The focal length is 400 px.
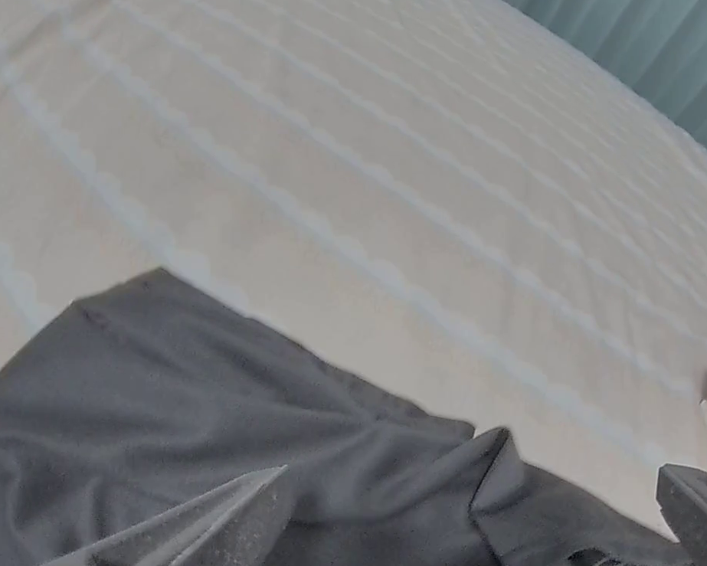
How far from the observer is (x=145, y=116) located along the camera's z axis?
28.6 centimetres

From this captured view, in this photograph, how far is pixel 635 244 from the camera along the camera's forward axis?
14.01 inches

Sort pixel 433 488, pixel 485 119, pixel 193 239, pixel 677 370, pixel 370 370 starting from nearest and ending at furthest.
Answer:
pixel 433 488 → pixel 370 370 → pixel 193 239 → pixel 677 370 → pixel 485 119

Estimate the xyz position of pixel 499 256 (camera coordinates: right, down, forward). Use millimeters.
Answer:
(110, -20, 289)

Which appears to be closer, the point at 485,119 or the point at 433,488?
the point at 433,488

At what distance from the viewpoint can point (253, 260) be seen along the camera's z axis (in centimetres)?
23.9

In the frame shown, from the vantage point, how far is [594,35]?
1.04m

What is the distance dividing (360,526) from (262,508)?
0.284ft

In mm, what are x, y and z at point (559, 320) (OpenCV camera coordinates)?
(150, 29, 265)

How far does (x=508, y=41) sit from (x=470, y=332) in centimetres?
68.3

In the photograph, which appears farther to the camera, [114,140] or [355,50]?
[355,50]

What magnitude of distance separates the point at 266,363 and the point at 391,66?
1.293 feet

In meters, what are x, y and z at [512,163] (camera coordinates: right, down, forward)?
(0.159, -0.125, 0.375)

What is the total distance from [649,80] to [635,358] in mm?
1305

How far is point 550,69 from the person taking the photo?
0.64 meters

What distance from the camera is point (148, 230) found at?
23.3cm

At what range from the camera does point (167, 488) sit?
13.2 cm

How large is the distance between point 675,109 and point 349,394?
149.8 centimetres

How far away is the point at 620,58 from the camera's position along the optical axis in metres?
1.03

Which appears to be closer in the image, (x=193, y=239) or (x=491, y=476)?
(x=491, y=476)

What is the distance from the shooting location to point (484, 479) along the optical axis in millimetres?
165

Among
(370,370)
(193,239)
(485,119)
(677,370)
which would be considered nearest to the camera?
(370,370)

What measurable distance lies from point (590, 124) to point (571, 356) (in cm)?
47.1
